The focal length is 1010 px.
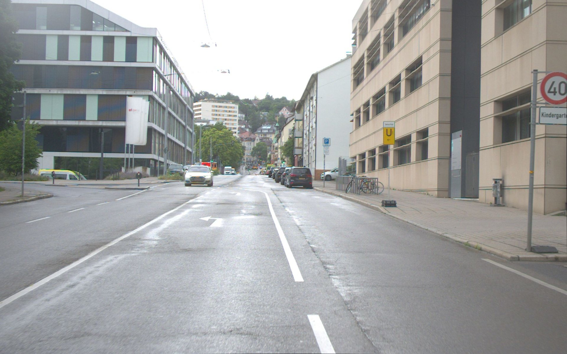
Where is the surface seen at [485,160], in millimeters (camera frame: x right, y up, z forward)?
(9035, 559, 44755)

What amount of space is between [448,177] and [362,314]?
41.6 meters

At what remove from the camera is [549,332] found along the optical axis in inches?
373

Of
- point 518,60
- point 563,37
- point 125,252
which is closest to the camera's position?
point 125,252

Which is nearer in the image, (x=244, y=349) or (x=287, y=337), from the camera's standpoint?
(x=244, y=349)

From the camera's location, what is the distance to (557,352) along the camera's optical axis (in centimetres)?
840

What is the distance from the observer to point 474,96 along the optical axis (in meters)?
53.3

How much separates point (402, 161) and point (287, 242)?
162 ft

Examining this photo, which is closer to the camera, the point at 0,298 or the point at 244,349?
the point at 244,349

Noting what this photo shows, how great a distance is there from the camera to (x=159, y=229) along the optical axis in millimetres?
22691

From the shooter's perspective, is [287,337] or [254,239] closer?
[287,337]

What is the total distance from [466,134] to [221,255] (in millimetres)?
33099

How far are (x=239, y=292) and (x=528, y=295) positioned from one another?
358cm

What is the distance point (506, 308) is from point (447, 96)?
40.9 metres

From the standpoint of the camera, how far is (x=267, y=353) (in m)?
8.14

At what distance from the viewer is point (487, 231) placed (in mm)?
24332

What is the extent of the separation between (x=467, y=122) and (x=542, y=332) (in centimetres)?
4457

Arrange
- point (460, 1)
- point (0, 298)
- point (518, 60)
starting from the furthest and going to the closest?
point (460, 1)
point (518, 60)
point (0, 298)

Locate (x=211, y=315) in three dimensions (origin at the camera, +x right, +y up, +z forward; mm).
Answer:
(-701, -1414, 10156)

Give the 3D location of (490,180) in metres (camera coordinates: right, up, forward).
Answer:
(8.51, -0.27, 41.20)

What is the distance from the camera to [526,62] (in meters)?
36.1

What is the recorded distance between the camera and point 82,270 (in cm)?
1438

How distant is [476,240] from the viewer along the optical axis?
20.8 meters
